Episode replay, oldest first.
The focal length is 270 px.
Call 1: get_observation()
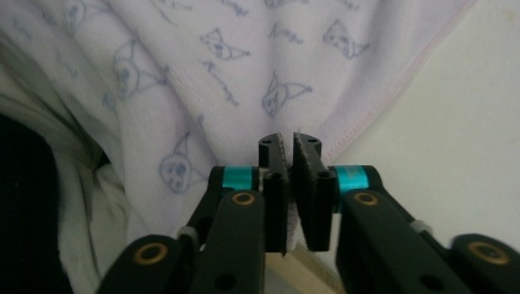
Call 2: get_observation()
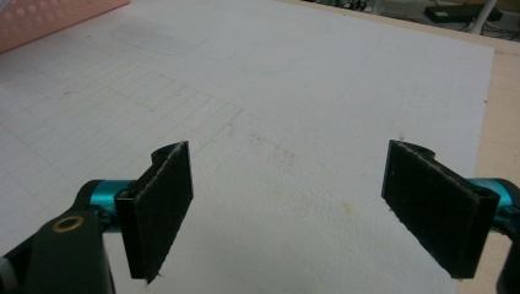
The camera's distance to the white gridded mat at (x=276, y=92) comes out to 0.28 meters.
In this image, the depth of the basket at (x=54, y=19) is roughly 0.39 meters.
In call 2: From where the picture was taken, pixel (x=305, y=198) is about 0.19 meters away.
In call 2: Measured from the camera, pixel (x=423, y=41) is 0.34 meters away.
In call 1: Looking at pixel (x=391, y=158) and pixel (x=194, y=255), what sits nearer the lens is pixel (x=194, y=255).
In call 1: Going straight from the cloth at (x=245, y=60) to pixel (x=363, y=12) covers 0.09 meters.
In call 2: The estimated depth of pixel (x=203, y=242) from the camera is 0.17 meters.
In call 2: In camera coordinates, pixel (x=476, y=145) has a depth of 0.22 meters.
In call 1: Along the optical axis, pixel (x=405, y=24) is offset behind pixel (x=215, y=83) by 0.04 meters.
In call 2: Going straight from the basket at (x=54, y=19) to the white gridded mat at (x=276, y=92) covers 0.37 meters.
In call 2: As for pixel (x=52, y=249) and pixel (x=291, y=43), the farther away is pixel (x=291, y=43).
